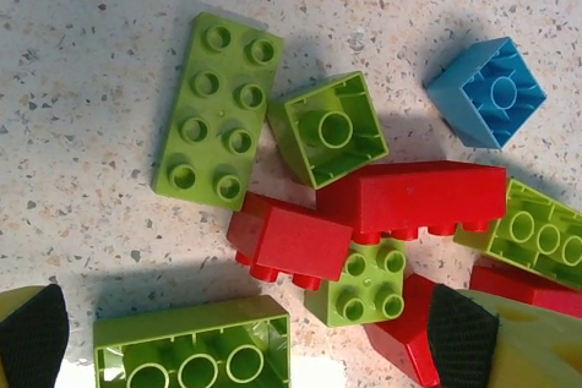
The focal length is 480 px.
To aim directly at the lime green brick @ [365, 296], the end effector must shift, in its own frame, down.
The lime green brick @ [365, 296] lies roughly 9 centimetres from the fingertips.
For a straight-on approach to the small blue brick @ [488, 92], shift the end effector 9 centimetres right and 0 centimetres up.
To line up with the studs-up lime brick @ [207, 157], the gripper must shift left.
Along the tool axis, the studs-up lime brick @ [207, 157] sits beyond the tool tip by 7 centimetres.
